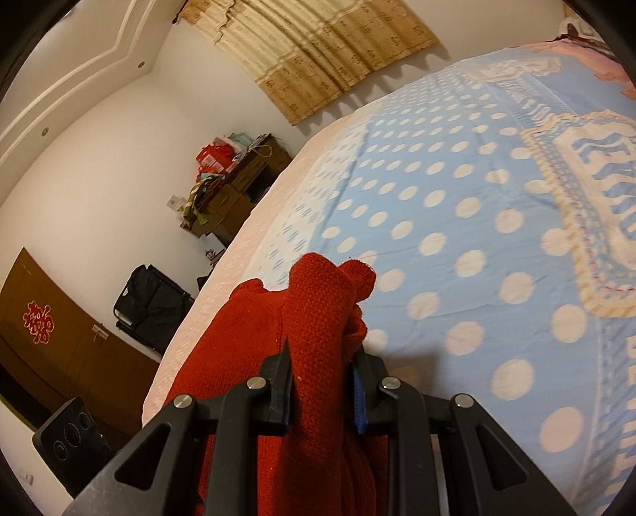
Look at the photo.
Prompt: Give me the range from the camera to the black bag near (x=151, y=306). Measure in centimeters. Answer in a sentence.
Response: In camera coordinates, the black bag near (x=151, y=306) has a depth of 166.2 centimetres.

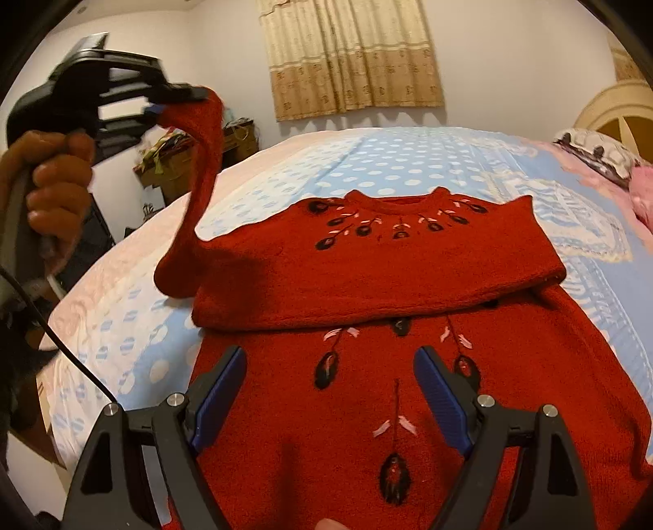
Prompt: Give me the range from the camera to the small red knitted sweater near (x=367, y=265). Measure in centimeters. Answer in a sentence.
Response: In camera coordinates, the small red knitted sweater near (x=367, y=265) has a depth of 25.7 centimetres.

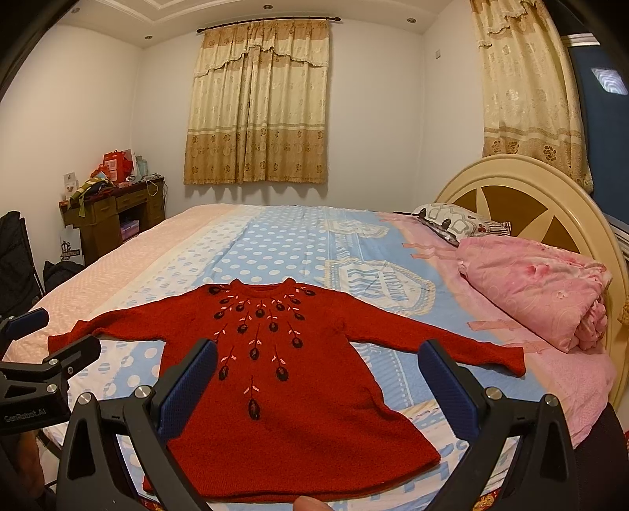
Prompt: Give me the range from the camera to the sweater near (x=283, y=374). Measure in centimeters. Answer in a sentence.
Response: In camera coordinates, the sweater near (x=283, y=374) has a depth of 36.8 centimetres.

